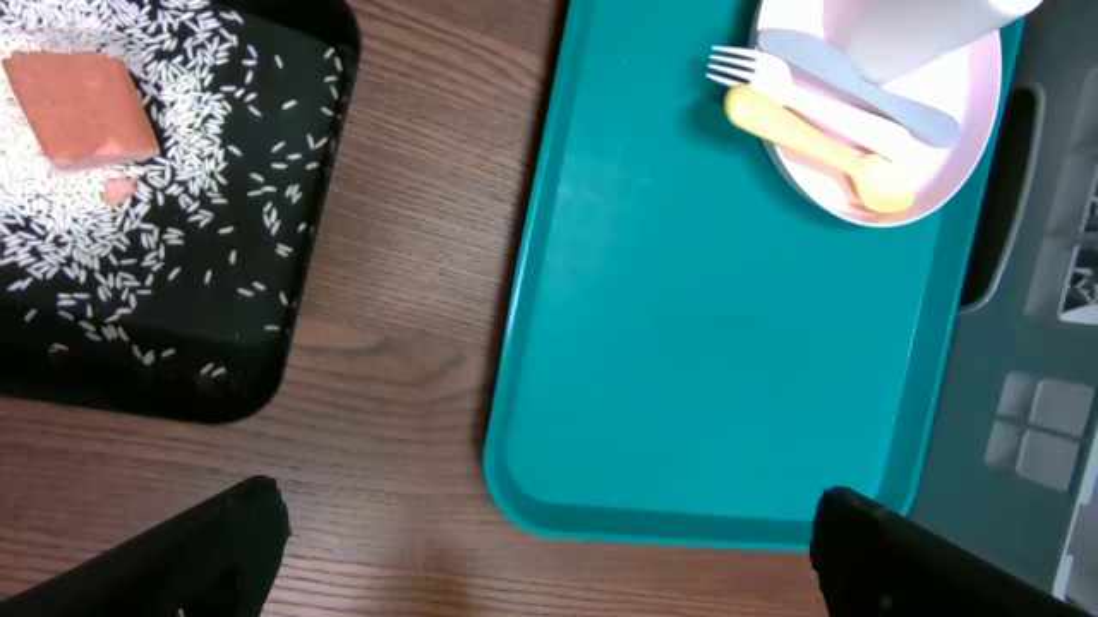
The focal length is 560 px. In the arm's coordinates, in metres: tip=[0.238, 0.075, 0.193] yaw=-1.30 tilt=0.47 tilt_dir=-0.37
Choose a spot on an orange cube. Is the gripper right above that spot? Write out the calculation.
Orange cube: pixel (74, 88)
Going straight down, the gripper lands at: (435, 341)
Gap right in the image ~ -0.140 m
Gap up in the image ~ 0.106 m
Image right, in the arm's axes = (cos(yaw), sin(yaw)) = (cos(-1.30), sin(-1.30)) = (0.267, -0.964)
Image up, in the arm's axes = (-sin(yaw), cos(yaw)) = (0.964, 0.267)
Move = gap right * image right + gap up * image up = -0.140 * (0.267, -0.964) + 0.106 * (0.964, 0.267) = (0.065, 0.163) m
Goal = tip + move = (0.238, 0.075) + (0.065, 0.163) = (0.303, 0.238) m
Distance to move = sqrt(0.065**2 + 0.163**2) = 0.175 m
Lined up (within 0.02 m)? 0.175 >= 0.02, so no
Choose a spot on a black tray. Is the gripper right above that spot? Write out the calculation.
Black tray: pixel (199, 319)
Going straight down, the gripper lands at: (435, 341)
Gap right in the image ~ -0.107 m
Gap up in the image ~ 0.013 m
Image right, in the arm's axes = (cos(yaw), sin(yaw)) = (cos(-1.30), sin(-1.30)) = (0.267, -0.964)
Image up, in the arm's axes = (-sin(yaw), cos(yaw)) = (0.964, 0.267)
Move = gap right * image right + gap up * image up = -0.107 * (0.267, -0.964) + 0.013 * (0.964, 0.267) = (-0.016, 0.107) m
Goal = tip + move = (0.238, 0.075) + (-0.016, 0.107) = (0.222, 0.182) m
Distance to move = sqrt((-0.016)**2 + 0.107**2) = 0.108 m
Lined up (within 0.02 m)? 0.108 >= 0.02, so no
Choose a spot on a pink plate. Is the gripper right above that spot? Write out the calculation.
Pink plate: pixel (954, 84)
Going straight down, the gripper lands at: (435, 341)
Gap right in the image ~ 0.330 m
Gap up in the image ~ 0.161 m
Image right, in the arm's axes = (cos(yaw), sin(yaw)) = (cos(-1.30), sin(-1.30)) = (0.267, -0.964)
Image up, in the arm's axes = (-sin(yaw), cos(yaw)) = (0.964, 0.267)
Move = gap right * image right + gap up * image up = 0.330 * (0.267, -0.964) + 0.161 * (0.964, 0.267) = (0.243, -0.275) m
Goal = tip + move = (0.238, 0.075) + (0.243, -0.275) = (0.481, -0.200) m
Distance to move = sqrt(0.243**2 + (-0.275)**2) = 0.367 m
Lined up (within 0.02 m)? 0.367 >= 0.02, so no
